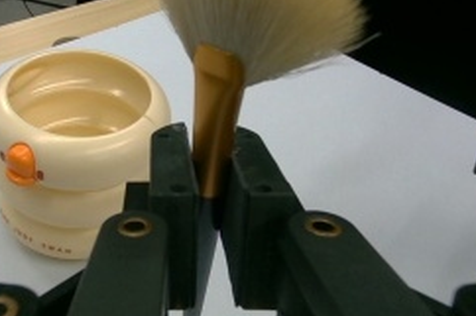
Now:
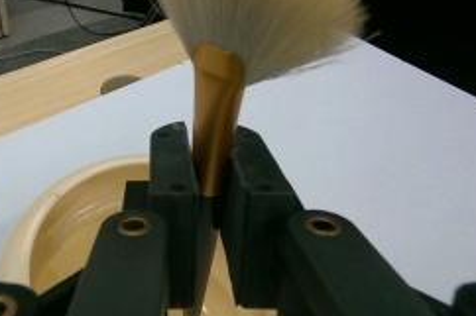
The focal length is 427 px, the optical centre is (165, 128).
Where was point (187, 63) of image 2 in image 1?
[122, 27]
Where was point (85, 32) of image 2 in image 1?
hidden
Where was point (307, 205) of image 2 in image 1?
hidden
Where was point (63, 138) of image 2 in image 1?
hidden
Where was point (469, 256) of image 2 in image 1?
[311, 147]
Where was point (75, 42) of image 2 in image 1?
hidden
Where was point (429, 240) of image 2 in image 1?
[286, 138]
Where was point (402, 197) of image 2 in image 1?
[272, 114]
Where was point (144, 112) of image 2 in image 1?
hidden
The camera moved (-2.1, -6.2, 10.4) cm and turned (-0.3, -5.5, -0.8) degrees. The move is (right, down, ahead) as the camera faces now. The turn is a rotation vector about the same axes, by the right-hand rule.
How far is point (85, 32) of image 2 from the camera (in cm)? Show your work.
Same point in image 1: hidden, so can't triangulate
Estimated depth ≈ 174.6 cm
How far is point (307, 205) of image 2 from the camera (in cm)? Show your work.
Same point in image 1: hidden, so can't triangulate
Estimated depth ≈ 28.0 cm
